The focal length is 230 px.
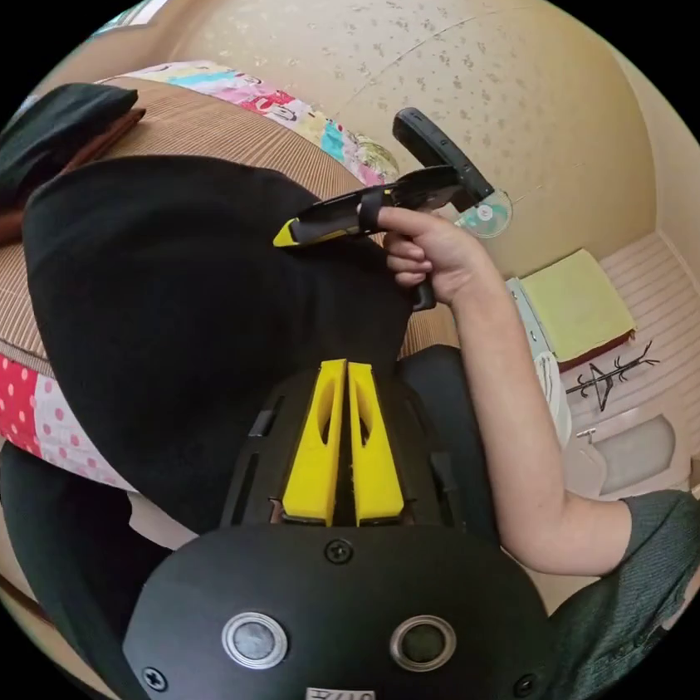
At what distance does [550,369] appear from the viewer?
654 millimetres

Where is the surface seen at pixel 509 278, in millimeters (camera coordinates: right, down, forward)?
(1636, -766, 2024)

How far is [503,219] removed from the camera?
1.165 meters

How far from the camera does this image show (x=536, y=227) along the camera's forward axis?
1.481 meters

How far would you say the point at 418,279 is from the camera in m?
0.222

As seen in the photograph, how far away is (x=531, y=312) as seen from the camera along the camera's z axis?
1.783 metres

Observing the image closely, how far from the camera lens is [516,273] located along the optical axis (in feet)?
6.437

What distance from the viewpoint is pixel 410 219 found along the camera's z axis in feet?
0.610

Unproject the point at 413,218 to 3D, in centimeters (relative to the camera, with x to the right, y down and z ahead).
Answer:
(5.6, -11.7, 18.6)

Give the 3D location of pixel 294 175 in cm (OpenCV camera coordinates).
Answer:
(-11.5, -36.4, 40.3)

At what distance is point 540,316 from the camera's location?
1.757m

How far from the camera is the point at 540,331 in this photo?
5.505ft
